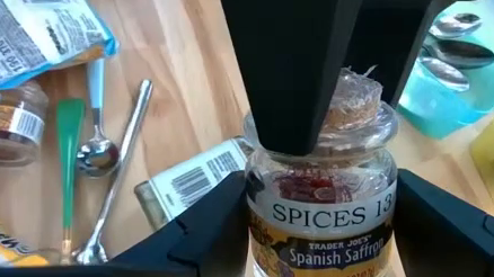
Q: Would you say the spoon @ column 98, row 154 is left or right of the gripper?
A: left
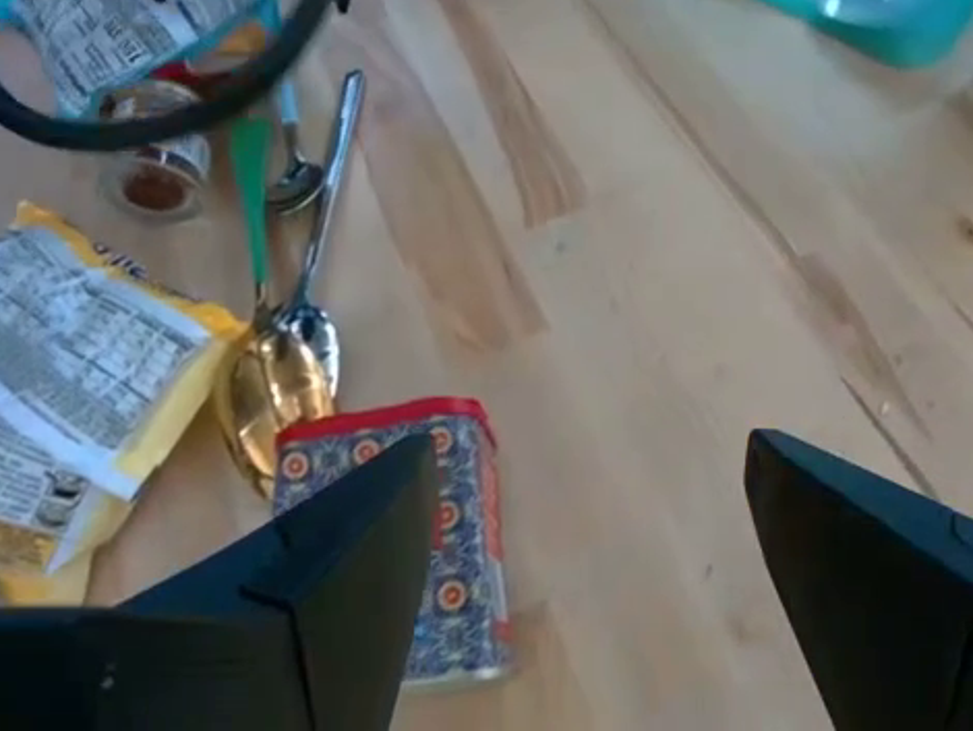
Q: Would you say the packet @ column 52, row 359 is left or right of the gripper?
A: left
